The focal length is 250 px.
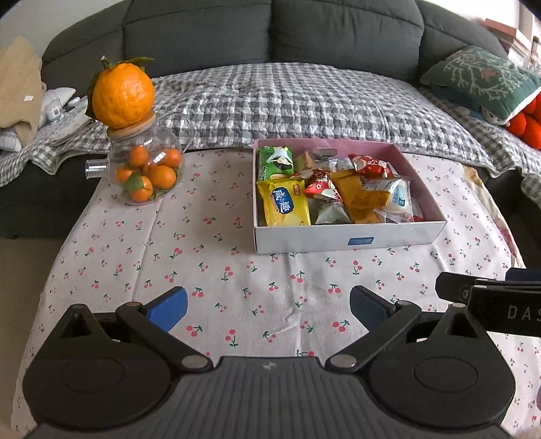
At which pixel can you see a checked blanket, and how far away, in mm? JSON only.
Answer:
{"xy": [304, 101], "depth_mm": 433}

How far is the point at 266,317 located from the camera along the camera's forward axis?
0.24 metres

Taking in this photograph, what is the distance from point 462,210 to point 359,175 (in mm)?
211

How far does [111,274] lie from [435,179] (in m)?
0.55

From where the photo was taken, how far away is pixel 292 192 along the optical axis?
0.29 meters

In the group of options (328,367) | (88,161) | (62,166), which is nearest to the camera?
(328,367)

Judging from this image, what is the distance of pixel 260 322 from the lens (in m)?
0.24

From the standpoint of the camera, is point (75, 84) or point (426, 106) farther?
point (75, 84)

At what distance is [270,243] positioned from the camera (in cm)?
27.7

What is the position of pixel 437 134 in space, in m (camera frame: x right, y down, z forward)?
(0.356, -0.199, 0.413)

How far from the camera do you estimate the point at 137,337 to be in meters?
0.07

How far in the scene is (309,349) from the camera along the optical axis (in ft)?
0.71

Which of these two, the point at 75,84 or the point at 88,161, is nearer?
the point at 88,161

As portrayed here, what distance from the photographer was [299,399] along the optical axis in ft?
0.15

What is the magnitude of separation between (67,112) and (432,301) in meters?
1.13

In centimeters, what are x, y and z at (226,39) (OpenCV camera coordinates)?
(-14.1, -65.0, 67.0)

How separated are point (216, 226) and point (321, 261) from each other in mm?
142

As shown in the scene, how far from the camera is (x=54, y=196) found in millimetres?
490
